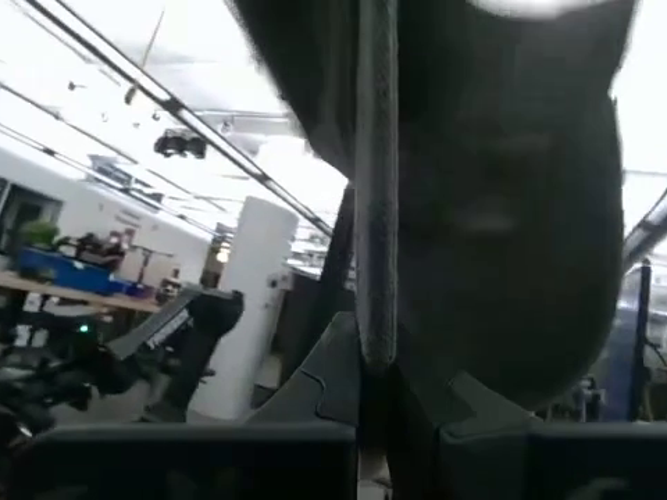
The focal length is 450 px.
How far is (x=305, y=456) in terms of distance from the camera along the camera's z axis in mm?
35

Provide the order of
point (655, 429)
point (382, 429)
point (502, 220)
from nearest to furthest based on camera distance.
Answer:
point (655, 429)
point (382, 429)
point (502, 220)

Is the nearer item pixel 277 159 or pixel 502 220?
pixel 502 220

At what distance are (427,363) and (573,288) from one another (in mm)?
94

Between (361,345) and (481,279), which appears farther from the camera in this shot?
(481,279)

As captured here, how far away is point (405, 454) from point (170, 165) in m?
4.882

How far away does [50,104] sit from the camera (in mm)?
4379

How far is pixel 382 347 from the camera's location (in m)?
0.083

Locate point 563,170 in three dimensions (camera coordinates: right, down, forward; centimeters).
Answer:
(7.3, -2.5, 14.5)

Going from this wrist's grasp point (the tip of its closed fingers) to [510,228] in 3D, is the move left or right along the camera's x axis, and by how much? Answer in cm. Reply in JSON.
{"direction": "right", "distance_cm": 4.9}

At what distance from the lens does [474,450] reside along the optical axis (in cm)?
4.9

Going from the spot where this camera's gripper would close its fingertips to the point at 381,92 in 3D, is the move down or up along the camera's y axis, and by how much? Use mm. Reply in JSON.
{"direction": "up", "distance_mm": 47}

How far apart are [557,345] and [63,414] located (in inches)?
26.12

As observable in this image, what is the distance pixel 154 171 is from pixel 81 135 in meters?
0.827

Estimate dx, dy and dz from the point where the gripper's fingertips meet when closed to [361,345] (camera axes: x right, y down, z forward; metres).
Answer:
(-0.002, -0.001, -0.024)

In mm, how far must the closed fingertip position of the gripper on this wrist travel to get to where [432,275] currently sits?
46

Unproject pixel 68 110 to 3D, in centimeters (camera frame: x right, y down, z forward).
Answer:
(-264.2, -139.3, 440.4)

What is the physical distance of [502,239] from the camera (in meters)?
0.145

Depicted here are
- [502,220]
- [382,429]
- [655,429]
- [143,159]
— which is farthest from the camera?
[143,159]

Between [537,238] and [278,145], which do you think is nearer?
[537,238]

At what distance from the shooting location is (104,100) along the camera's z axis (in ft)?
14.700

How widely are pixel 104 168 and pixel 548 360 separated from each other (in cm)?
506.8

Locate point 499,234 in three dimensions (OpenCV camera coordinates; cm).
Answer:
(5.3, -0.5, 14.5)

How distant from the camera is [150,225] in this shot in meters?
4.520

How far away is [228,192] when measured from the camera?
4.634m

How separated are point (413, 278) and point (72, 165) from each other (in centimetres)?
520.4

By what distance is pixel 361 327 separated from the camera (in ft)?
0.282
